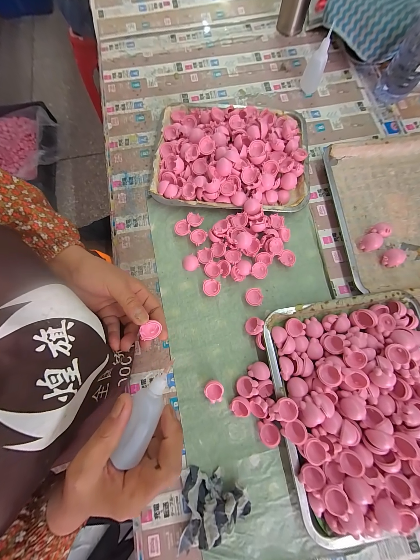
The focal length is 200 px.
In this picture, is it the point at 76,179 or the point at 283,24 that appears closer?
the point at 283,24

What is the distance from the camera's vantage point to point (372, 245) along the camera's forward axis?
352mm

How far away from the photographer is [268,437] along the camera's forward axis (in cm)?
29.4

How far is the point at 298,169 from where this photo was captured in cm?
37.7

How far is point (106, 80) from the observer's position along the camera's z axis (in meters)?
0.47

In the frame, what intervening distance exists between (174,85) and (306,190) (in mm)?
399

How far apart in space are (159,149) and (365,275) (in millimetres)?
457

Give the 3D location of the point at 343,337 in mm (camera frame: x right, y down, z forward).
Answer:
(203, 86, 303)

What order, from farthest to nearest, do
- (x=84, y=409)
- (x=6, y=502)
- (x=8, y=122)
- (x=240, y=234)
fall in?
1. (x=8, y=122)
2. (x=240, y=234)
3. (x=84, y=409)
4. (x=6, y=502)

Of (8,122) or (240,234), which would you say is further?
(8,122)

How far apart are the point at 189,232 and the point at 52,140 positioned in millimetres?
1539

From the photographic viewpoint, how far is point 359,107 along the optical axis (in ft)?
1.46

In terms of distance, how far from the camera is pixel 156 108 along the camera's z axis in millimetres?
452

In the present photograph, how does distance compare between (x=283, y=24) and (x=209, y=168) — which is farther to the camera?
(x=283, y=24)

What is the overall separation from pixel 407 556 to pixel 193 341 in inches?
16.09

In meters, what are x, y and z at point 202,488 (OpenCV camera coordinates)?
(-0.011, 0.298, 0.285)

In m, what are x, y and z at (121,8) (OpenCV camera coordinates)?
(-0.231, -0.710, 0.523)

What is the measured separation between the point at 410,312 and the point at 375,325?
0.07 m

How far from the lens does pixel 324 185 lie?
40.2cm

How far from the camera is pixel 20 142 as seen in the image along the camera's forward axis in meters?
1.31

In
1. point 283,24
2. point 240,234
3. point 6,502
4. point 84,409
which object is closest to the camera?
point 6,502

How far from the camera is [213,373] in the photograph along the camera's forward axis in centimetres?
32.5

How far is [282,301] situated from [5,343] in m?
0.35
